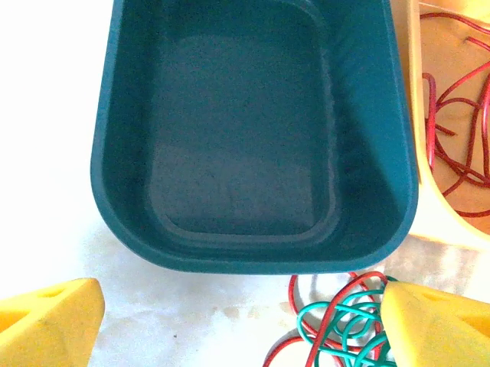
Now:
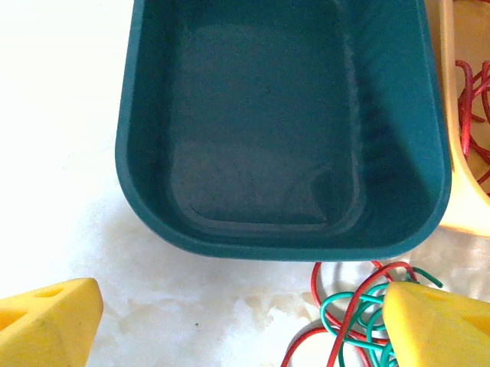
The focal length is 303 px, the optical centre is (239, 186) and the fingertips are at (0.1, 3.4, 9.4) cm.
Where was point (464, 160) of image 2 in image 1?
[429, 172]
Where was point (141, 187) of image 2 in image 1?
[116, 200]
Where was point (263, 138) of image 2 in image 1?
[243, 148]
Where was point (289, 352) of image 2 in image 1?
[267, 361]
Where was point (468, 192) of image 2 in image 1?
[434, 202]
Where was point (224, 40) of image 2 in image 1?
[204, 52]
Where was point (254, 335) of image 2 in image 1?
[232, 345]
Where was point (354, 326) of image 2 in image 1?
[330, 334]
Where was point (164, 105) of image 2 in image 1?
[143, 115]
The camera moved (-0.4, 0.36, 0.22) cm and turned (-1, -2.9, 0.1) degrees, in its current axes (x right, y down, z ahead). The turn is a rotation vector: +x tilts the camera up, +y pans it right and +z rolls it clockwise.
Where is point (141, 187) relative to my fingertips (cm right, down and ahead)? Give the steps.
In image 1: (116, 200)
Lens distortion: small
Corrected for the turn = (116, 200) rotated by (1, 2.9, -0.1) degrees = (134, 195)
Disparity in y = 195 - 187 = 8 px, too small to triangulate
Depth ≈ 14.1 cm
Right of the camera = (x - centre x) · depth / focal length = (141 - 239) · 14.1 / 303 = -4.6 cm
Down from the camera = (y - centre y) · depth / focal length = (187 - 186) · 14.1 / 303 = 0.0 cm
From the fingertips = (right, down, depth) - fingertips = (-4.6, 0.0, 14.1) - (0.1, 3.4, 9.4) = (-4.7, -3.4, 4.7) cm
Between the fingers? no
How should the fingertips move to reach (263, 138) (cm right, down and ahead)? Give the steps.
In image 1: (243, 148)
Lens distortion: small
Corrected for the turn = (243, 148) rotated by (1, 2.9, -0.1) degrees = (258, 143)
Disparity in x = 258 - 263 = -5 px, too small to triangulate
Depth ≈ 21.2 cm
Right of the camera = (x - centre x) · depth / focal length = (263 - 239) · 21.2 / 303 = 1.7 cm
Down from the camera = (y - centre y) · depth / focal length = (138 - 186) · 21.2 / 303 = -3.4 cm
From the fingertips = (right, down, depth) - fingertips = (1.7, -3.4, 21.2) - (0.1, 3.4, 9.4) = (1.6, -6.8, 11.8) cm
Between the fingers? no
